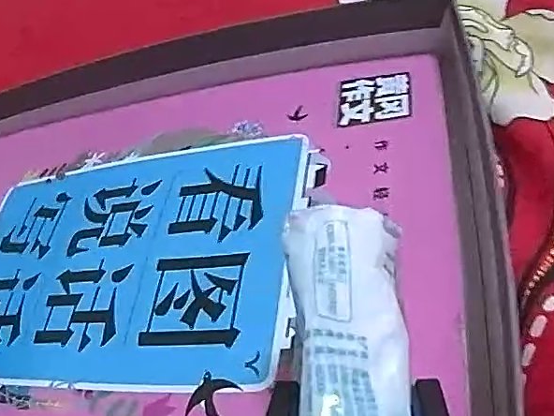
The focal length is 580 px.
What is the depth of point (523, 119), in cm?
21.9
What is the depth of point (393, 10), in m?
0.247
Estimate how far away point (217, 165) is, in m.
0.237
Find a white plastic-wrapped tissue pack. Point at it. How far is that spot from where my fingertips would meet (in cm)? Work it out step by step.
Where the fingertips would meet: at (367, 409), depth ≈ 12.9 cm
White plastic-wrapped tissue pack: at (350, 346), depth ≈ 10.3 cm
Ahead = object depth − fingertip depth = 10.3 − 12.9 = -2.6 cm
Right of the fingertips ≈ -0.3 cm
Down from the fingertips ≈ -1.9 cm
Total distance = √(ahead² + right² + down²) = √((-2.6)² + (-0.3)² + (-1.9)²) = 3.2 cm
